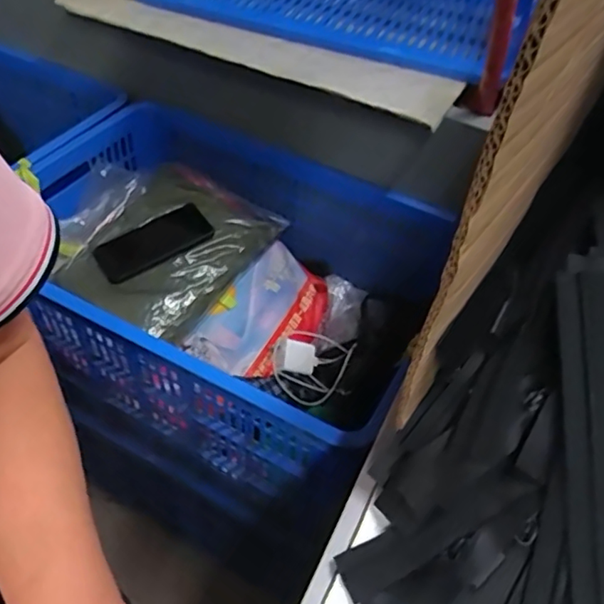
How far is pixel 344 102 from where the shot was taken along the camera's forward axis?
728mm

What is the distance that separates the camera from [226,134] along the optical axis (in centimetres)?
93.1

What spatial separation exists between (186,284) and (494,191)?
0.632 metres

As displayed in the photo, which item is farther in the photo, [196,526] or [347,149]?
[196,526]

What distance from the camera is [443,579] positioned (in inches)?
12.37

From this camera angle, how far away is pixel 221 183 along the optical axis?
3.072 feet

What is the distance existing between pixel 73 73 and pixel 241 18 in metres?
0.330

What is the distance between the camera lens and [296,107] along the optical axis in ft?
2.637

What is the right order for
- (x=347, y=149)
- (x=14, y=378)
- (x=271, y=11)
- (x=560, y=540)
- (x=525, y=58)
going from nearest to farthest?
(x=525, y=58) → (x=560, y=540) → (x=14, y=378) → (x=347, y=149) → (x=271, y=11)

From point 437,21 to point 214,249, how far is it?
49.6 cm

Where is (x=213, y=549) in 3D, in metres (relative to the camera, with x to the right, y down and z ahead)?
(-0.153, 0.426, 0.979)

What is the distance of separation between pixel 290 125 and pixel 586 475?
2.164 feet

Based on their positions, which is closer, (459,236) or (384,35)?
(459,236)

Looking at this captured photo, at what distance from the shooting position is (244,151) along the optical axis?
3.021ft

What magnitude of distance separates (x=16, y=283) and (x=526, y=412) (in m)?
0.302

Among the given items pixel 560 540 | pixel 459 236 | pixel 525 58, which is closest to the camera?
pixel 525 58

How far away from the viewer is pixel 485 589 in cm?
31.1

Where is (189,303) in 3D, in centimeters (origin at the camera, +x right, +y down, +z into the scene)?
(-16.4, 0.2, 83.1)

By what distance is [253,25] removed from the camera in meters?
0.853

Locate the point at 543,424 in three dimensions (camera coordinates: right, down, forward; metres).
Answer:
(0.140, 0.071, 0.330)

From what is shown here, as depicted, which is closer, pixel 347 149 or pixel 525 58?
pixel 525 58

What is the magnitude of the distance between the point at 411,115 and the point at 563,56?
494 millimetres

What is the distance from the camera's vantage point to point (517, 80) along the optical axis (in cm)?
19.9
